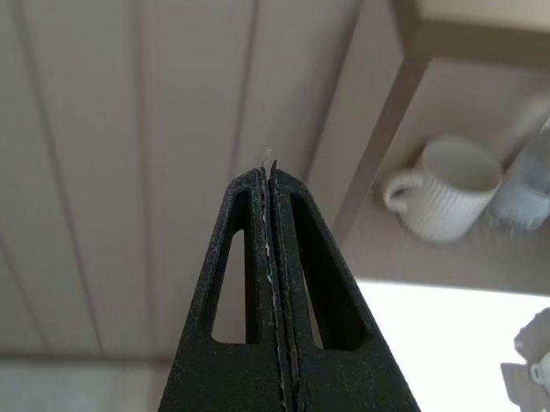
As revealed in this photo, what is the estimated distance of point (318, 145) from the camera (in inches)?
25.99

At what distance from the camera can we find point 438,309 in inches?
23.76

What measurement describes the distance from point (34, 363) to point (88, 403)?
0.572ft

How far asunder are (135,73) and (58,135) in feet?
0.48

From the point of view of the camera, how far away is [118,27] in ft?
1.69

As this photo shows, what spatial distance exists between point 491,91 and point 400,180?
0.472 ft

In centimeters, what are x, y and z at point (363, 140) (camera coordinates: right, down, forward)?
(7.0, -5.3, 42.6)

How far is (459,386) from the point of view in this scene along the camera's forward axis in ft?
1.80

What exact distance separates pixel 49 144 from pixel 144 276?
33.0cm

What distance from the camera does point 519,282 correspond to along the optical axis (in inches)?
25.29

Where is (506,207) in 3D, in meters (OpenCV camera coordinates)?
(0.287, 0.003, 0.673)

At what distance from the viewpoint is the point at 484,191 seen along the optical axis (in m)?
0.63

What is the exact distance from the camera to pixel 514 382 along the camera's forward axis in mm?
558

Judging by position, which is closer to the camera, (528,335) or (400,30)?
(400,30)

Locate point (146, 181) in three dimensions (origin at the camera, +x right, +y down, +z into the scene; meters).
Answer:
(-0.179, -0.033, 0.698)

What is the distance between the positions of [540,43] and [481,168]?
300mm

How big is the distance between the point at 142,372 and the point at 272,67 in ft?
3.00

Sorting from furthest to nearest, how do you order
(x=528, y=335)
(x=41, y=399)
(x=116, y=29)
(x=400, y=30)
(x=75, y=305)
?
(x=41, y=399)
(x=75, y=305)
(x=528, y=335)
(x=116, y=29)
(x=400, y=30)

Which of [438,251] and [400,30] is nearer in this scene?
[400,30]

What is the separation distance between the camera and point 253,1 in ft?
1.66

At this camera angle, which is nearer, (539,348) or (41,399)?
(539,348)

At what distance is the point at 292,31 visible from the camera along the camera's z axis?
1.749 feet

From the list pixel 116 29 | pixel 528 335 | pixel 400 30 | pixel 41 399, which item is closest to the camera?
pixel 400 30
